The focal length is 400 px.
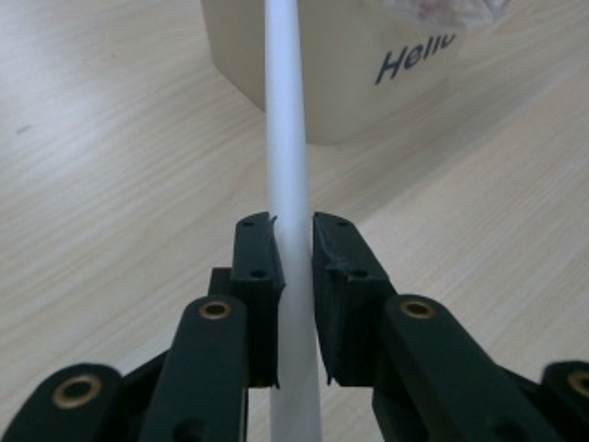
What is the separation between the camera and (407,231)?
226 mm

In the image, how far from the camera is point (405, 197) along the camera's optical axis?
238mm

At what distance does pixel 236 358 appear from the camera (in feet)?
0.195

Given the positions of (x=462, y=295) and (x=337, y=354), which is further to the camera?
(x=462, y=295)

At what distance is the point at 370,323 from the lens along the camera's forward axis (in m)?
0.079

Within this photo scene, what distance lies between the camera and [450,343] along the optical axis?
6.4 cm

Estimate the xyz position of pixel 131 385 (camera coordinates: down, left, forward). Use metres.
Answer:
(0.026, 0.026, 0.062)

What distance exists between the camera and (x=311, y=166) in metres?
0.250

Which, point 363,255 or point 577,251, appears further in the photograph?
point 577,251

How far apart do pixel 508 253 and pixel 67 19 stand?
15.25 inches

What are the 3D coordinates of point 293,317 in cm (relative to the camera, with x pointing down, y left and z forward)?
(2.3, 0.0, 9.5)

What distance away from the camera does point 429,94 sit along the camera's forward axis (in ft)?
0.952

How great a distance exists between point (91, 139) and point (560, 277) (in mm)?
286

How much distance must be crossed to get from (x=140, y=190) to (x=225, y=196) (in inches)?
2.03

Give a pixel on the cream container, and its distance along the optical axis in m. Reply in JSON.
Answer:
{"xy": [332, 63], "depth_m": 0.208}

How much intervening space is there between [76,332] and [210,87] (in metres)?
0.189

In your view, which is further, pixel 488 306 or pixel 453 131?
pixel 453 131

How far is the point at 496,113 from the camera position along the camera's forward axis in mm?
282
